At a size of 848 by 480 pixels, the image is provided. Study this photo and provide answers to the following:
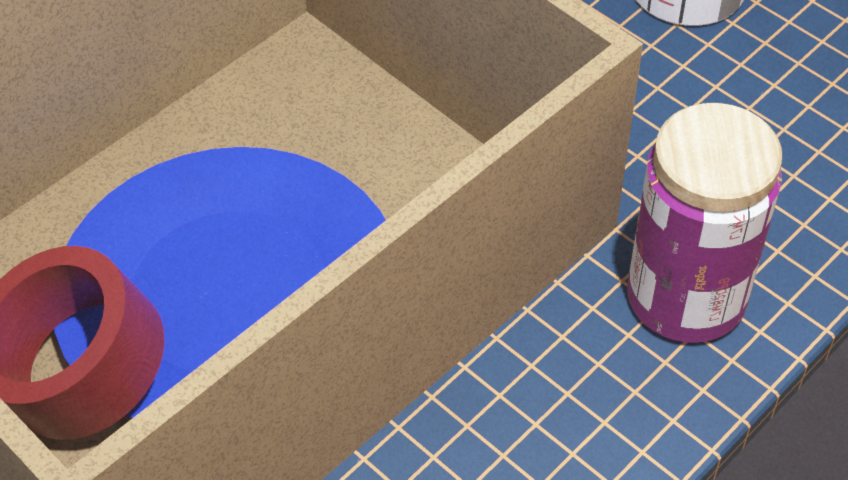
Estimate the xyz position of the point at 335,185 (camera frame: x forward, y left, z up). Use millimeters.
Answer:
(975, 58, 36)

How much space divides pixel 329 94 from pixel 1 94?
231 mm

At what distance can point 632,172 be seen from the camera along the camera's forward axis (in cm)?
99.9

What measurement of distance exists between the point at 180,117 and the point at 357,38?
0.447ft

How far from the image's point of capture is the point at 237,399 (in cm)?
73.5

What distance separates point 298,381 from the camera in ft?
2.530

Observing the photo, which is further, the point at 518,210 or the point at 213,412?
the point at 518,210

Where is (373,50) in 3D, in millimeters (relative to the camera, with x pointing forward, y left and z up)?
(1049, 35, 133)

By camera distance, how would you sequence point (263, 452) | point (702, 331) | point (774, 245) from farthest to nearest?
1. point (774, 245)
2. point (702, 331)
3. point (263, 452)

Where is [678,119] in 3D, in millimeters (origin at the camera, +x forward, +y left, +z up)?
(833, -142, 67)

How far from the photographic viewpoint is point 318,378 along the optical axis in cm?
78.6

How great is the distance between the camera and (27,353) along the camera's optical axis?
897 mm

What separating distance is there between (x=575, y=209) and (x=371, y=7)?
0.716 ft

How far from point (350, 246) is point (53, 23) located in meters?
0.228

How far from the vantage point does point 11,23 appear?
0.883 m

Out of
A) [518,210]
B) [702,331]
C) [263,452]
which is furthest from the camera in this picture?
[702,331]

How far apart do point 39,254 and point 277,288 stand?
0.486ft

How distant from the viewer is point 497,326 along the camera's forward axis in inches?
36.37

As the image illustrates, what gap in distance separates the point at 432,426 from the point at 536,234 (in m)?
0.129

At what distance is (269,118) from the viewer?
1.028 m

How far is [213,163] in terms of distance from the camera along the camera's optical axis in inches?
38.92

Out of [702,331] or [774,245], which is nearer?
[702,331]

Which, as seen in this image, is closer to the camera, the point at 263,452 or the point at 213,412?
the point at 213,412
